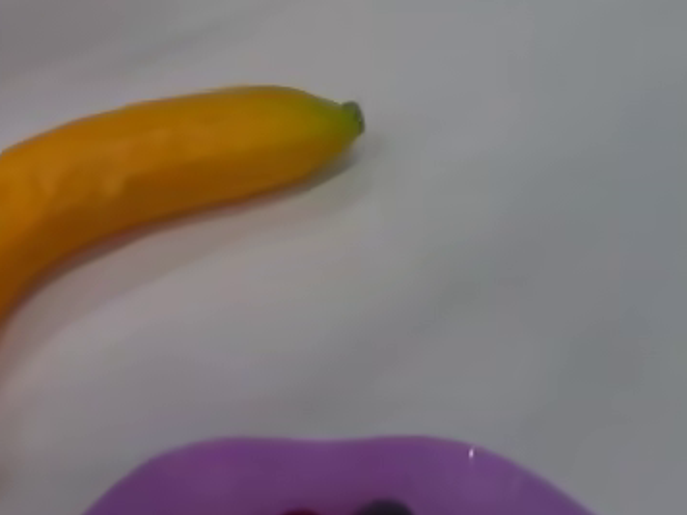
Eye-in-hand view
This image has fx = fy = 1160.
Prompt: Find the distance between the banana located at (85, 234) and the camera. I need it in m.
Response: The depth is 0.375 metres.

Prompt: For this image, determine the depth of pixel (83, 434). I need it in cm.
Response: Maybe 34.9 centimetres.

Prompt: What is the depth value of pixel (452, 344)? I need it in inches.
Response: 15.0 inches from the camera.

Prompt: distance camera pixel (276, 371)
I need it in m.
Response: 0.368 metres, roughly.

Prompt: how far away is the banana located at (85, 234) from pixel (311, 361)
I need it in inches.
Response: Looks like 3.3 inches.

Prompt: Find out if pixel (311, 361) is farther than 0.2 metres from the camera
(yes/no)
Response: Yes.

